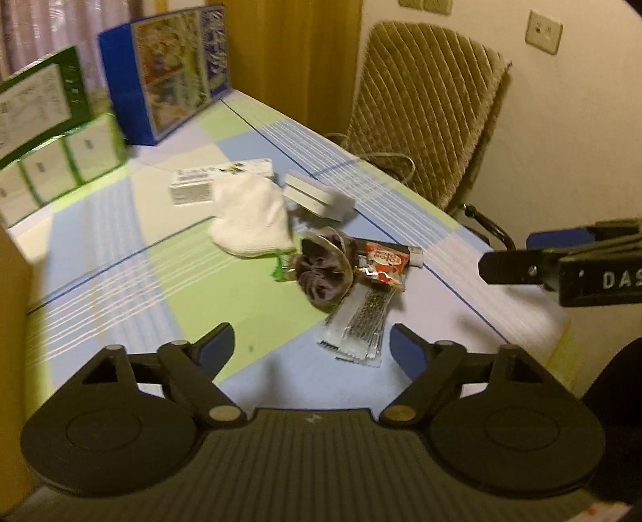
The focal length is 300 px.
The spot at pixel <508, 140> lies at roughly 61.3 cm from the camera.
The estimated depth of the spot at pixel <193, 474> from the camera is 4.0 cm.
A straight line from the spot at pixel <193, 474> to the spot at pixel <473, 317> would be 26.5 cm long.
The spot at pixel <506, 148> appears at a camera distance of 62.8 cm.
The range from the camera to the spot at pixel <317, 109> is 90.0 cm.
